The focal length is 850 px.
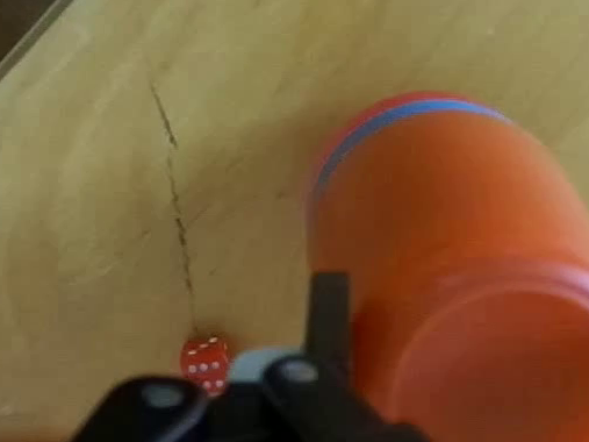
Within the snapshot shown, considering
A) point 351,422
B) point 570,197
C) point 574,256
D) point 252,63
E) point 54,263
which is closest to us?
point 351,422

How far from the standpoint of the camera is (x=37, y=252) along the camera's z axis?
299 millimetres

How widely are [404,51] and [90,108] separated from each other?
4.13 inches

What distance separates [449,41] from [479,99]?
22 millimetres

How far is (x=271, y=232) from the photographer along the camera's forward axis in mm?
296

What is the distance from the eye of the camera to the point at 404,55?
278 mm

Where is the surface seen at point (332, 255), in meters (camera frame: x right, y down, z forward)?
(0.009, 0.008, 0.194)

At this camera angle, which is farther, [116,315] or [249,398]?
[116,315]

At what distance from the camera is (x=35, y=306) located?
0.305 meters

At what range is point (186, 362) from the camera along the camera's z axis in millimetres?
294

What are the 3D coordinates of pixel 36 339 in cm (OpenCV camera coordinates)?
(-9.1, 4.2, 30.9)

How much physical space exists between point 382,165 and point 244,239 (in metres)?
0.102

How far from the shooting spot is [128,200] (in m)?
0.293

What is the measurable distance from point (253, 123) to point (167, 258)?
57 mm

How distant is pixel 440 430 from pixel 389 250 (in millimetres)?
36

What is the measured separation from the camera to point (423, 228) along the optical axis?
16.8 cm

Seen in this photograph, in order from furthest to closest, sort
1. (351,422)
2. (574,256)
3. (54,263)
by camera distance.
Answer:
(54,263)
(574,256)
(351,422)

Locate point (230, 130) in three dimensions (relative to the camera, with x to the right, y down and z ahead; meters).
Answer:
(-0.021, -0.030, 0.286)

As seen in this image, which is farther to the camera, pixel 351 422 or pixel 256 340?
pixel 256 340

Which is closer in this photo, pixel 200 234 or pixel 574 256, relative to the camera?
pixel 574 256

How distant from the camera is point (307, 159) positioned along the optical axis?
0.289 meters

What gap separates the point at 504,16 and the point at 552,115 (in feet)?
0.122

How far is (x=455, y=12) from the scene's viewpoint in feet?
0.898
